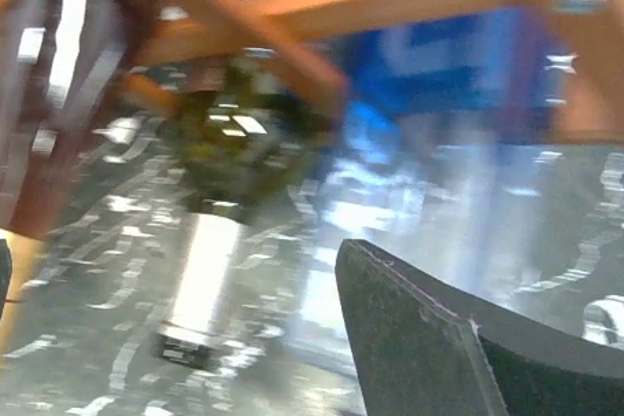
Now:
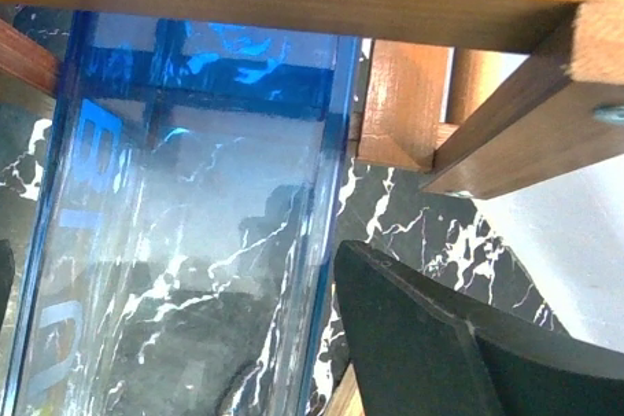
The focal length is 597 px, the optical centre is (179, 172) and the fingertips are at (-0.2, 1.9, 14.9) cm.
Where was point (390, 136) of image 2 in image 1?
[576, 114]
